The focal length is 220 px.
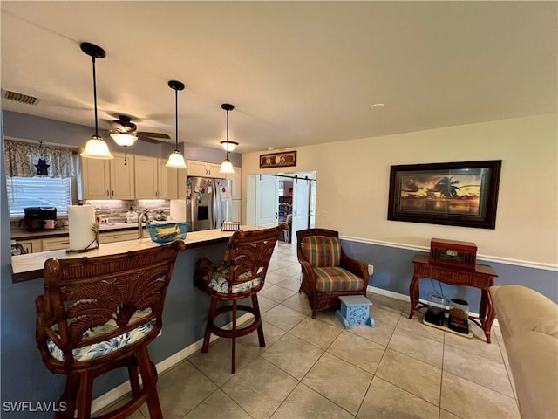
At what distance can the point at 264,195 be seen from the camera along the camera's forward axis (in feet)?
17.9

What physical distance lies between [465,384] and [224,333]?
2027mm

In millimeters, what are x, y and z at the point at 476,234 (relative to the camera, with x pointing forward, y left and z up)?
(2773, -2492, -314)

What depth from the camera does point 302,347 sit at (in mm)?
2205

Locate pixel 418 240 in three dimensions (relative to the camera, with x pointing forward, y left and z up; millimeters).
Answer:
(3148, -1992, -443)

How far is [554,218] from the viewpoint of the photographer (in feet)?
7.78

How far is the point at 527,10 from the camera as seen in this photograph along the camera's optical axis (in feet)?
3.57

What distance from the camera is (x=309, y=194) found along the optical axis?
6.95 metres

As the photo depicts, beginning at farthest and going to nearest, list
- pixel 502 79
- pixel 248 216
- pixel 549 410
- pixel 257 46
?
1. pixel 248 216
2. pixel 502 79
3. pixel 257 46
4. pixel 549 410

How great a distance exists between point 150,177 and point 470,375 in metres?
5.06

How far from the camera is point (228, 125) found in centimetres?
306

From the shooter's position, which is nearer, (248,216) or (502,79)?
(502,79)

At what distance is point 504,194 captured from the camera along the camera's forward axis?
8.52 ft

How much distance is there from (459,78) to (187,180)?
161 inches

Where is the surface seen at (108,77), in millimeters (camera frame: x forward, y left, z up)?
(1836, 1424, 1104)

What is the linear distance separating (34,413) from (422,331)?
130 inches

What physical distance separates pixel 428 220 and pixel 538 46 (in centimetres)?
211

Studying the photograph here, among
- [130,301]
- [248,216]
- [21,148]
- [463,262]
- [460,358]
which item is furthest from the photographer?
[248,216]

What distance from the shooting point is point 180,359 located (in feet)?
6.41

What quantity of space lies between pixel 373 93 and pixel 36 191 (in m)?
4.74

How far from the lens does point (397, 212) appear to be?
3271 millimetres

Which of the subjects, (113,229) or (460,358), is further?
(113,229)

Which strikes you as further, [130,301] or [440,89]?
[440,89]
